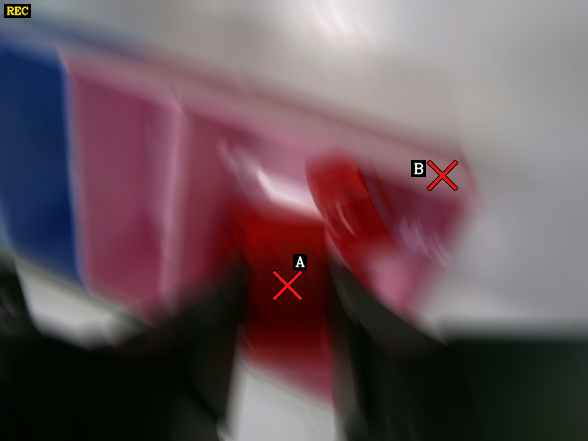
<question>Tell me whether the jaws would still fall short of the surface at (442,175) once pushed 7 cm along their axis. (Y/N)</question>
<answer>N</answer>
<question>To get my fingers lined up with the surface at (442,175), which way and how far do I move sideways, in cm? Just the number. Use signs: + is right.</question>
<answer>7.0</answer>
